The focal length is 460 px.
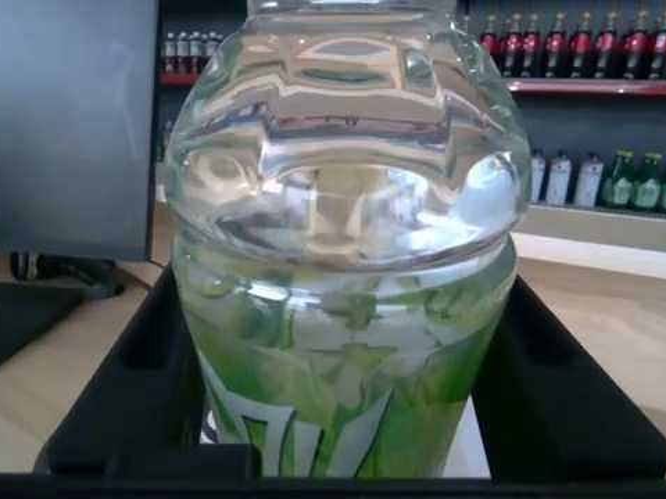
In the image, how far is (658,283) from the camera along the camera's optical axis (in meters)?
0.412

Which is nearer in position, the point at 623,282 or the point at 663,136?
the point at 623,282

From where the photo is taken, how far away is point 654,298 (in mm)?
417

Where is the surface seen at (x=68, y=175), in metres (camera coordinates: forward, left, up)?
(0.433, 0.262, 0.074)

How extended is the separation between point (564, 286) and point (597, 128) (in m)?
1.380

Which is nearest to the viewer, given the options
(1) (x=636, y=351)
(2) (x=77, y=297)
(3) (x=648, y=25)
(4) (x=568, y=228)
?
(4) (x=568, y=228)

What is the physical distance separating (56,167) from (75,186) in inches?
1.13

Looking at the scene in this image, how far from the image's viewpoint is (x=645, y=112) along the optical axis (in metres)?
1.515

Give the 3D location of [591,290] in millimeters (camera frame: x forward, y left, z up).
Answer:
(431, -234, -37)

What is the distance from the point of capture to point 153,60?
42.4 cm

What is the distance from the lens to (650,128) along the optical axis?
1.523 meters

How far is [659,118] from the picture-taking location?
4.947 ft

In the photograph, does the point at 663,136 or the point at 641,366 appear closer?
the point at 641,366

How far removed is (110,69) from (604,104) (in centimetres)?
159.4

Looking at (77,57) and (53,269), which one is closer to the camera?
(77,57)

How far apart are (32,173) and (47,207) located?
0.037 m

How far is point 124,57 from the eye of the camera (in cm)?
42.1

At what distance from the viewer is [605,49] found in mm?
1420

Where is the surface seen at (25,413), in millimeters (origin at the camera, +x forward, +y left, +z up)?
(364, 259, -139)

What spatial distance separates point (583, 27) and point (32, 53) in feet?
5.010

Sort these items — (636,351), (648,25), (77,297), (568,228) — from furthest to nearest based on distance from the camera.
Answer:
(648,25)
(77,297)
(636,351)
(568,228)

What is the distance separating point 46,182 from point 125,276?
0.191m

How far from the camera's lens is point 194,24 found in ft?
5.581
